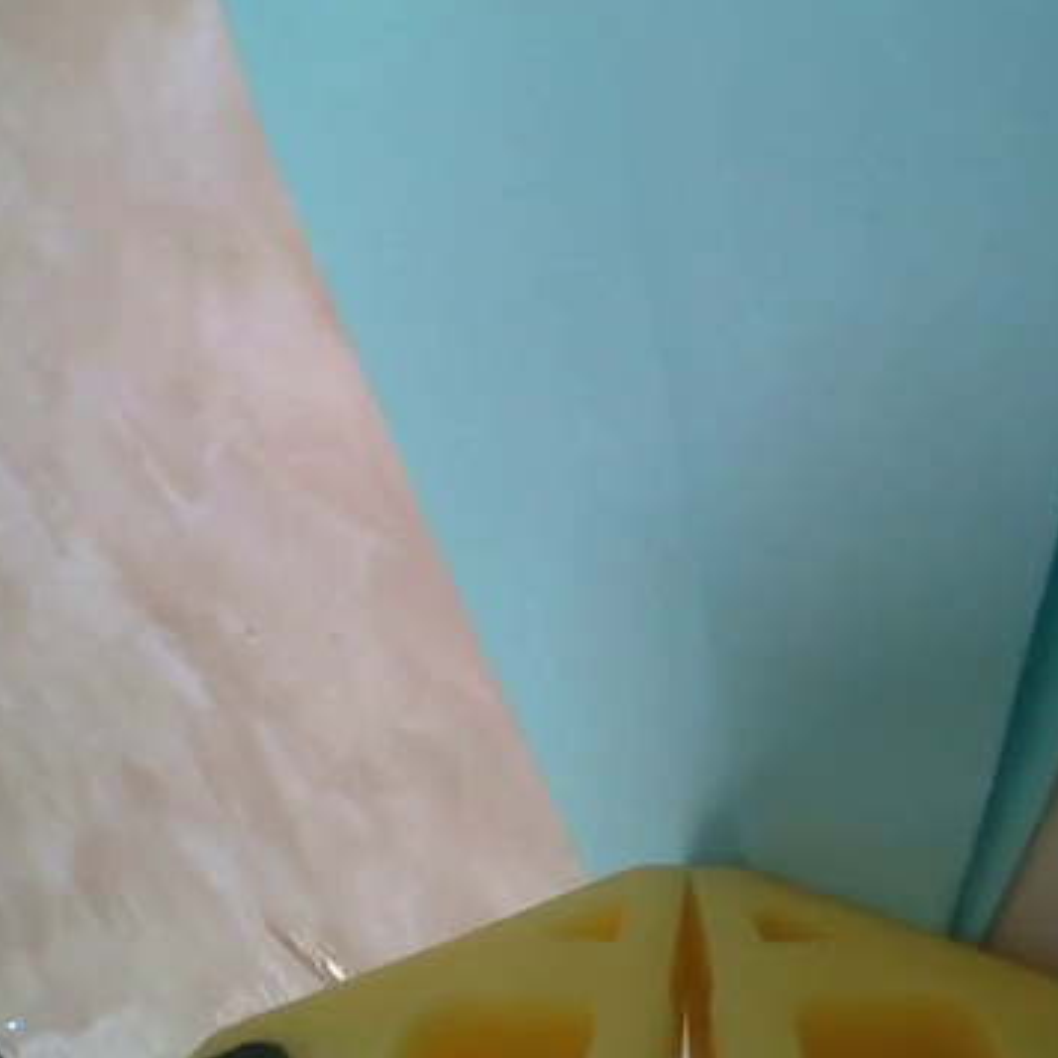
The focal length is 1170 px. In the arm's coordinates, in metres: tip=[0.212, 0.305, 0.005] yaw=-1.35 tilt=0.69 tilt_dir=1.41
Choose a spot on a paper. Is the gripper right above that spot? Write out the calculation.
Paper: at (714, 102)
Where the gripper would land: (701, 921)
Error right in the image ~ 0.004 m
Error up in the image ~ 0.062 m
Image right, in the arm's axes = (cos(yaw), sin(yaw)) = (cos(-1.35), sin(-1.35)) = (0.219, -0.976)
Image up, in the arm's axes = (-sin(yaw), cos(yaw)) = (0.976, 0.219)
Move = error right * image right + error up * image up = 0.004 * (0.219, -0.976) + 0.062 * (0.976, 0.219) = (0.061, 0.010) m
Goal = tip + move = (0.212, 0.305) + (0.061, 0.010) = (0.273, 0.315) m
Length of the move = sqrt(0.061**2 + 0.010**2) = 0.062 m
Lined up (within 0.02 m)? 0.062 >= 0.02, so no
